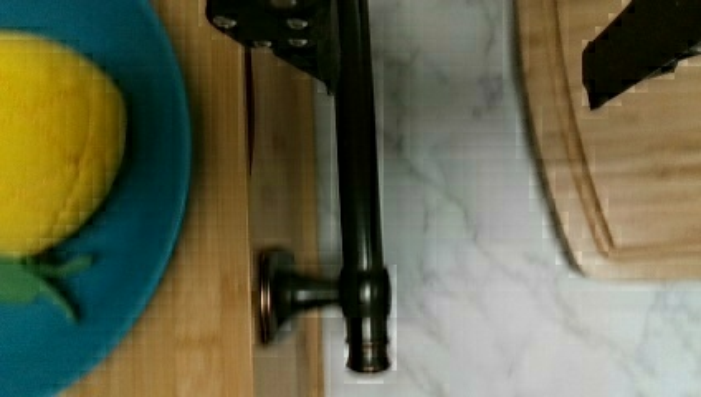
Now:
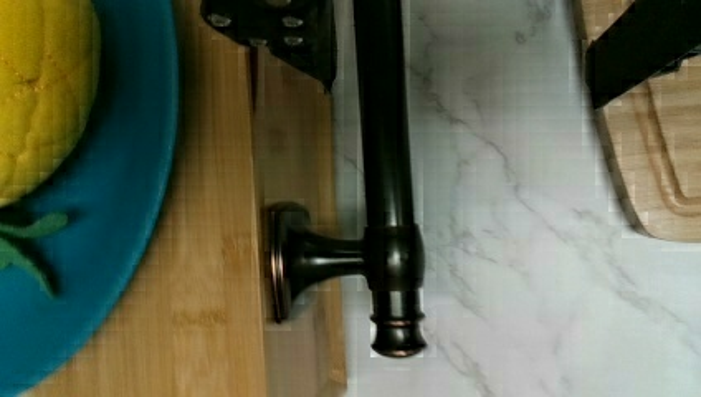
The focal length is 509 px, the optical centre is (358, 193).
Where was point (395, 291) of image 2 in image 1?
[367, 318]
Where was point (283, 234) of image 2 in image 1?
[271, 273]
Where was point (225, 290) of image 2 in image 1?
[222, 319]
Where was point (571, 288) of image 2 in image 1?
[523, 324]
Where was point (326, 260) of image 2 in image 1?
[307, 296]
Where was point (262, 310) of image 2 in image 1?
[251, 336]
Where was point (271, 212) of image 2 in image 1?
[262, 255]
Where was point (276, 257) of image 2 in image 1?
[265, 291]
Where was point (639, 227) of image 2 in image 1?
[578, 270]
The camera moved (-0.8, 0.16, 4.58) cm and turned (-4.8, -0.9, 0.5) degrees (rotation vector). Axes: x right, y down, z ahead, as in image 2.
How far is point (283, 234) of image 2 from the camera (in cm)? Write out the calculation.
Same point in image 1: (271, 273)
Lens distortion: small
Corrected for the turn = (271, 273) rotated by (4.8, 0.9, -0.5) degrees = (281, 230)
Disparity in y = 230 - 234 = -4 px, too small to triangulate
Depth: about 21.5 cm
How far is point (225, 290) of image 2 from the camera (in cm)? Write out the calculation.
Same point in image 1: (222, 319)
Lens distortion: small
Corrected for the turn = (222, 319) rotated by (4.8, 0.9, -0.5) degrees = (234, 275)
Disparity in y = 275 - 290 = -15 px
Pixels from centre = 275 - 193 = 82 px
Depth = (focal length * move down - pixels from centre * move ahead) / disparity = (509 * 0.16 - 82 * 4.58) / (-15) = (81.44 - 375.56) / (-15) = -294.12 / (-15) = 19.6 cm
